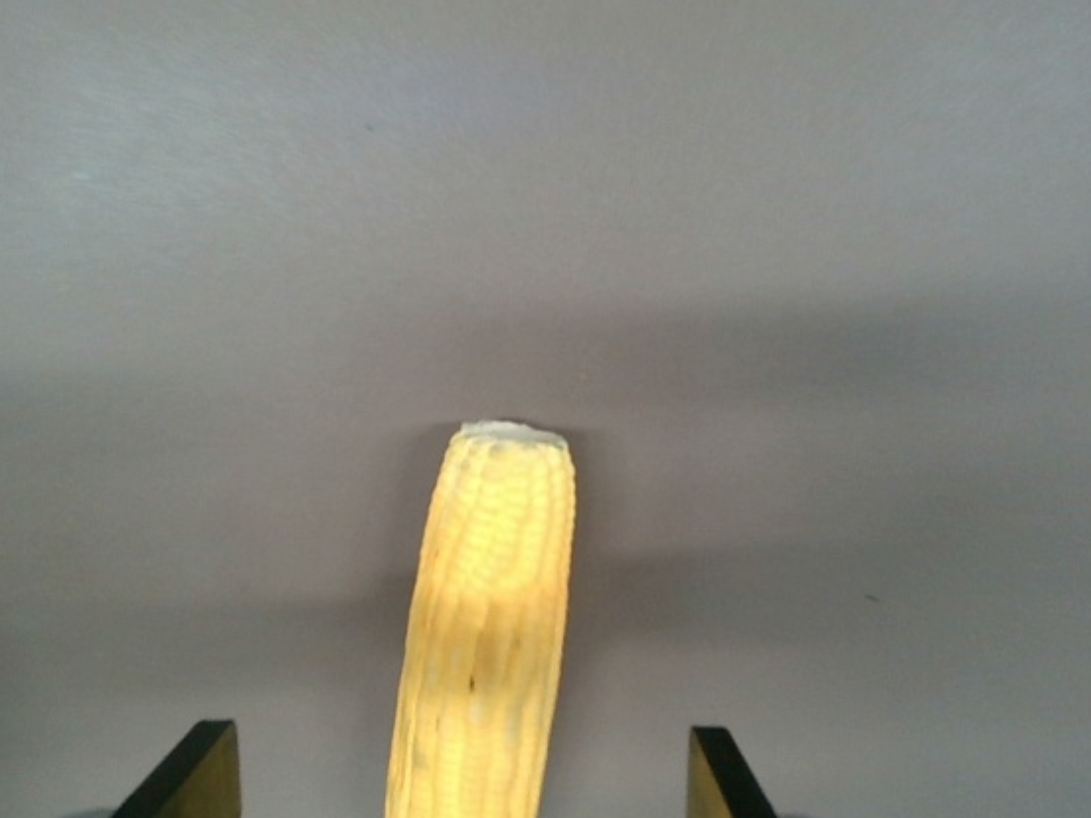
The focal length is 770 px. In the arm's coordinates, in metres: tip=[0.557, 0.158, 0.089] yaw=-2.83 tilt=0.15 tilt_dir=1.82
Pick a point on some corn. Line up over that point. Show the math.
Corn: pixel (479, 688)
Where the gripper would land: (481, 634)
Error right in the image ≈ -0.001 m
Error up in the image ≈ -0.016 m
Image right, in the arm's axes = (cos(yaw), sin(yaw)) = (cos(-2.83), sin(-2.83)) = (-0.952, -0.307)
Image up, in the arm's axes = (-sin(yaw), cos(yaw)) = (0.307, -0.952)
Move = error right · image right + error up · image up = -0.001 · (-0.952, -0.307) + (-0.016) · (0.307, -0.952) = (-0.004, 0.016) m
Goal = tip + move = (0.557, 0.158) + (-0.004, 0.016) = (0.553, 0.174) m
Distance to move = √((-0.004)² + 0.016²) = 0.016 m
Lined up already (within 0.02 m)? 0.016 < 0.02, so yes
